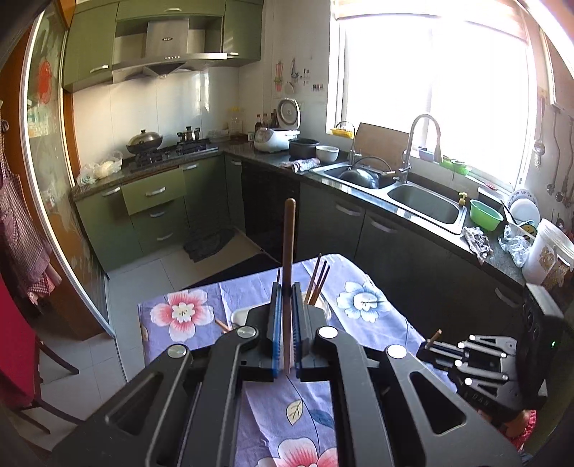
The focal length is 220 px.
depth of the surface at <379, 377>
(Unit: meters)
0.060 meters
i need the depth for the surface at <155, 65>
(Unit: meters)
1.103 meters
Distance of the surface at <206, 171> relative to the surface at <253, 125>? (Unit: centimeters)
77.3 centimeters
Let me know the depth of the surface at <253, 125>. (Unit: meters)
2.020 meters
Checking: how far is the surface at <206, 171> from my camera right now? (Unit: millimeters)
1649 millimeters
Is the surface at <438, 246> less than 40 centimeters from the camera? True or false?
false
